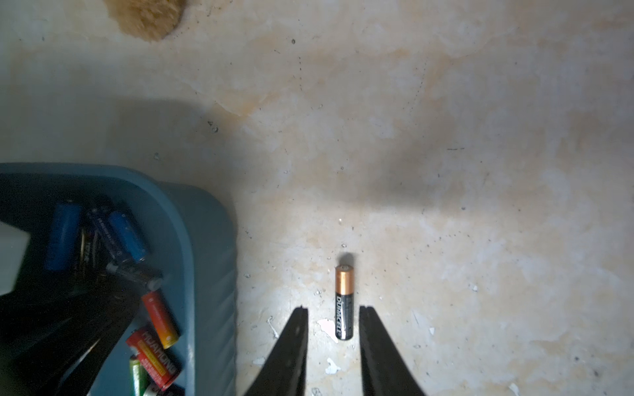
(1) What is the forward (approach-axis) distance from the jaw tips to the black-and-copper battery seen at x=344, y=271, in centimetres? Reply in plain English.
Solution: In the gripper's forward direction, the gap from the tips to the black-and-copper battery seen at x=344, y=271 measures 5.9 centimetres.
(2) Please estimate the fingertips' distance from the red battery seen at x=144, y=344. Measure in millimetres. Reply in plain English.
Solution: Measured at the fingertips, my distance to the red battery seen at x=144, y=344 is 175 millimetres.
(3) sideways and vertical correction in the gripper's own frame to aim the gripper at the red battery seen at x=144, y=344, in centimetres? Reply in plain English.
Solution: To line the gripper up with the red battery seen at x=144, y=344 in its own frame, it should move 14.5 centimetres left and 8.7 centimetres down.
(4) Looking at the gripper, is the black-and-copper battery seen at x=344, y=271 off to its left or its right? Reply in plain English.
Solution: To grasp the black-and-copper battery seen at x=344, y=271, the jaws have to slide right.
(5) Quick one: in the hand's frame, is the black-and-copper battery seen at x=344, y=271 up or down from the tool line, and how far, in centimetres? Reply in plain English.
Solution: For the arm to point straight at the black-and-copper battery seen at x=344, y=271, its up/down shift in the tool frame is 3.0 centimetres down.
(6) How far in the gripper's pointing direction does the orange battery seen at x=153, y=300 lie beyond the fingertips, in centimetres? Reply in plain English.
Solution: Counting only the direction the gripper points, the orange battery seen at x=153, y=300 is ahead of the jaw tips by 5.7 centimetres.
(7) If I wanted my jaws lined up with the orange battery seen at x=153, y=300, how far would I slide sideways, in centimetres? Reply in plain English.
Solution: Lining my fingers up with the orange battery seen at x=153, y=300 takes a sideways move of 13.7 centimetres left.
